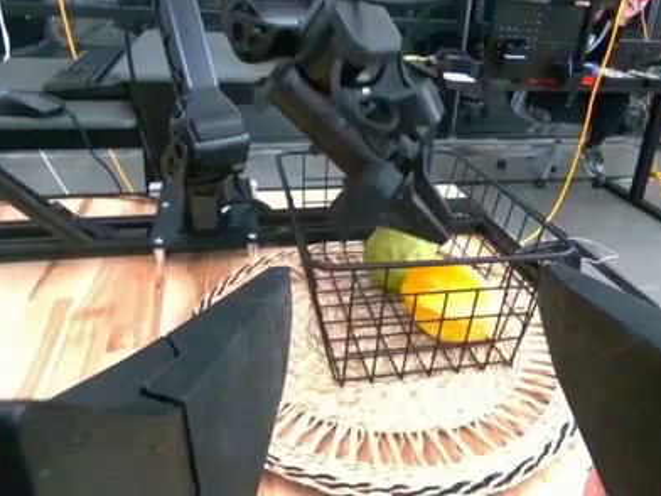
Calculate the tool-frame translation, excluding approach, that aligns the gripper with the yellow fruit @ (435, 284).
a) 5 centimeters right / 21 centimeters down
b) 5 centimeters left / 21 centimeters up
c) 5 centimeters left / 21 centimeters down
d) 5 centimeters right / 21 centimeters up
a
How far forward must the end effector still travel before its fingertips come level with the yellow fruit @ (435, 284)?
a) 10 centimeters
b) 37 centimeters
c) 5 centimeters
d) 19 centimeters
b
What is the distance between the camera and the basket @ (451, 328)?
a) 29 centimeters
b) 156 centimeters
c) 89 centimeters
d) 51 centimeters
d
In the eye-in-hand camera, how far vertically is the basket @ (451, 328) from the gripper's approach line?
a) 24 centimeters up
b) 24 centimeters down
b
